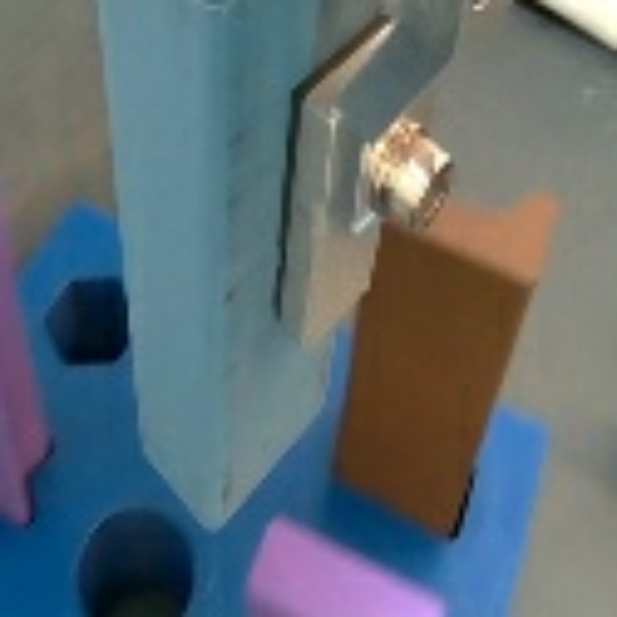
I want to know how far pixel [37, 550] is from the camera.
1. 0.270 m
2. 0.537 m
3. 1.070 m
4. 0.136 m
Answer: 1
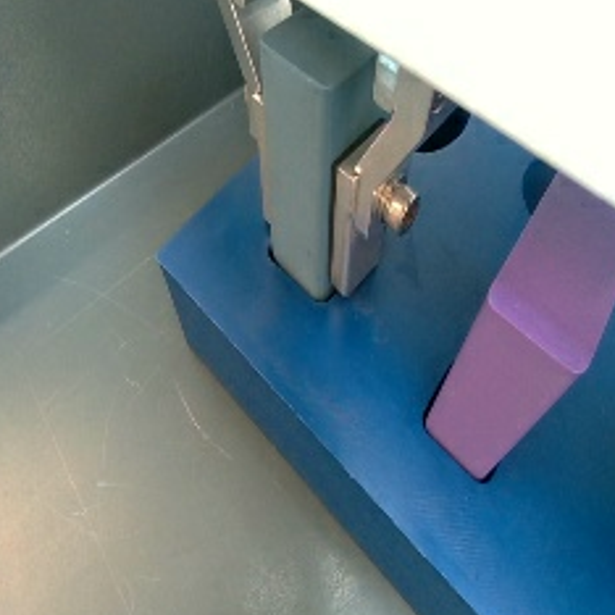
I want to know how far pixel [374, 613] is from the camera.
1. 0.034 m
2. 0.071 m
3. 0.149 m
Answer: 3
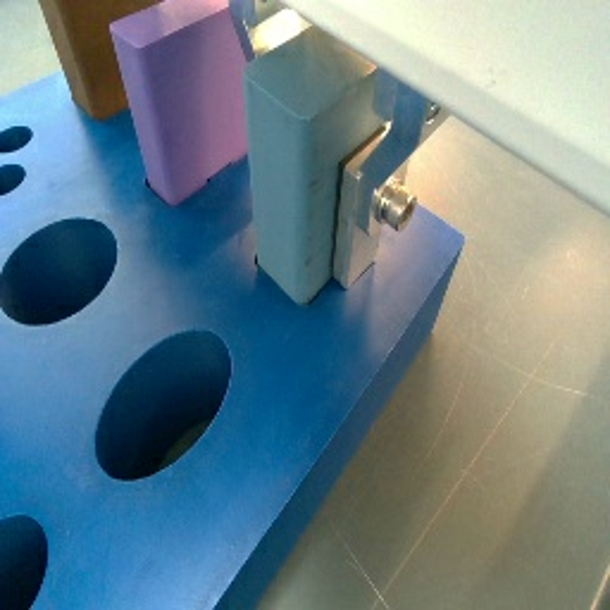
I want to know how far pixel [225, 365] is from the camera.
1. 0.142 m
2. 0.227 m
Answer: 1
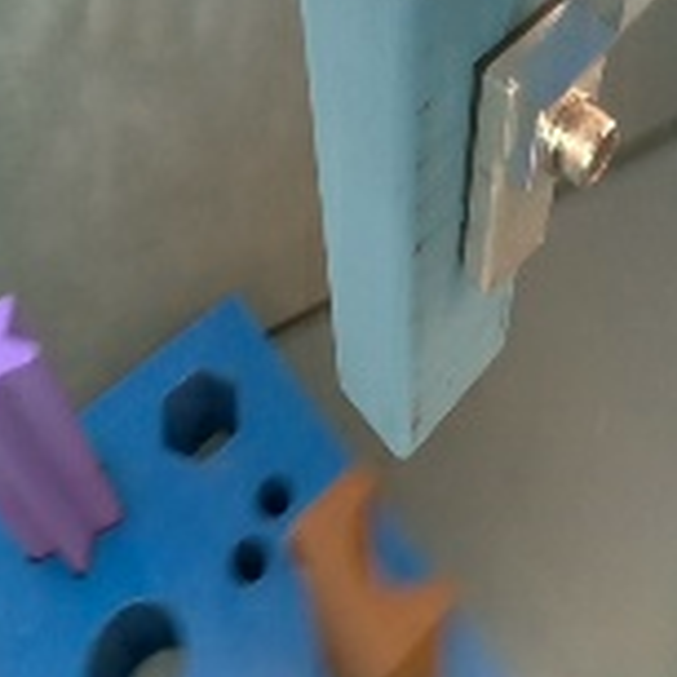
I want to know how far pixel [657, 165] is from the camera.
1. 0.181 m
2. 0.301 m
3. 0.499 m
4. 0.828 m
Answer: 3
